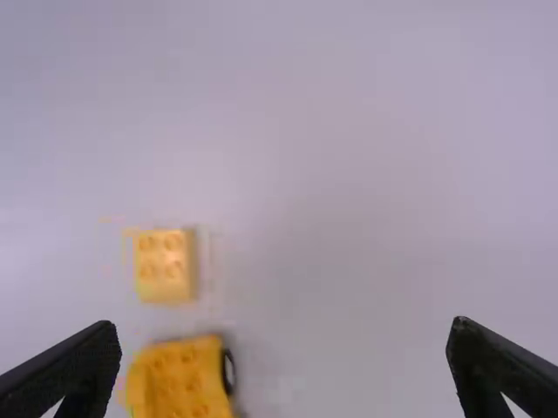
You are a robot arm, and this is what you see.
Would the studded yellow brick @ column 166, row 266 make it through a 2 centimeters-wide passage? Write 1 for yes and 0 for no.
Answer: 0
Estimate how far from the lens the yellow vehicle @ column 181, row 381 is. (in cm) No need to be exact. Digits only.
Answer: 18
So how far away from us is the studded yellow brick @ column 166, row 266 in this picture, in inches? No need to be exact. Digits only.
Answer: 7
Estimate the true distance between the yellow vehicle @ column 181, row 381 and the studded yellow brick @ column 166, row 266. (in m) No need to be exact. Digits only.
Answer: 0.06
